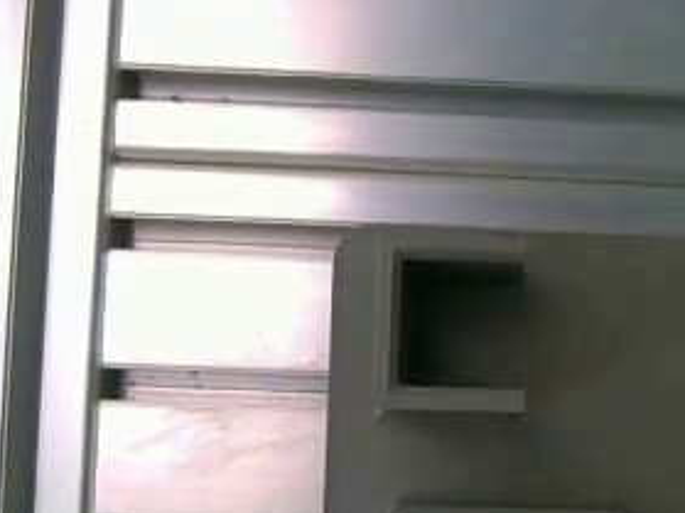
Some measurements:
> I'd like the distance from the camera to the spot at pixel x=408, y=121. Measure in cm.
about 27 cm
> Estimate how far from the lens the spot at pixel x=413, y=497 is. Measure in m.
about 0.25 m
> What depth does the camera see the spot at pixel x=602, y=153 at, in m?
about 0.26 m
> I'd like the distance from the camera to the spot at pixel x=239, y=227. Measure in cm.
about 27 cm
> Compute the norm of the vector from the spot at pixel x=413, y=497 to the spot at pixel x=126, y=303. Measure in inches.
about 4 in
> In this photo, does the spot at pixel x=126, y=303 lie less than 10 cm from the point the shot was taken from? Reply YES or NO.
NO
